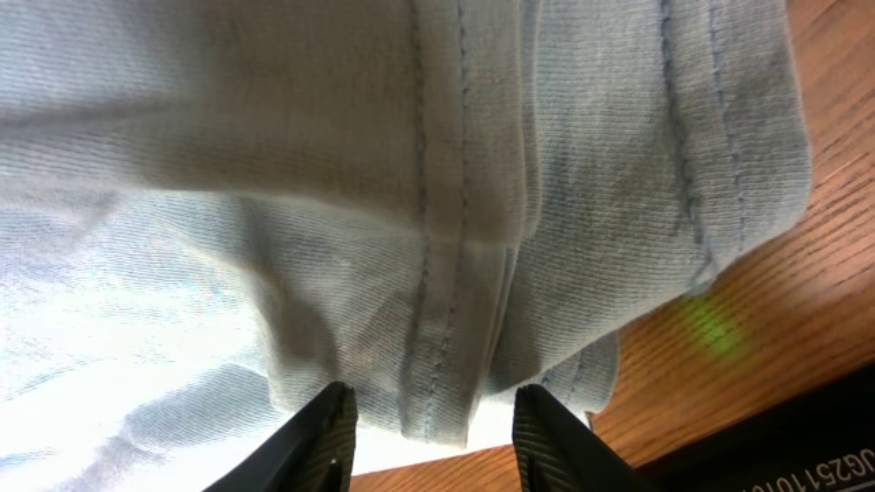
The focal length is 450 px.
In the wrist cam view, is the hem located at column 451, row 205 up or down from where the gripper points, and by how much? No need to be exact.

The tool-frame vertical offset from the gripper line to the hem located at column 451, row 205 comes out to 46 mm up.

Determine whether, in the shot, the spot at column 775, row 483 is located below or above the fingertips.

The spot at column 775, row 483 appears below the fingertips in the shot.

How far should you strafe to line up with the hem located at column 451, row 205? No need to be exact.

The lateral offset of the hem located at column 451, row 205 from the gripper fingertips is 3 mm to the right.

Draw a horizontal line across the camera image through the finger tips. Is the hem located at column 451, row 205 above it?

Yes.

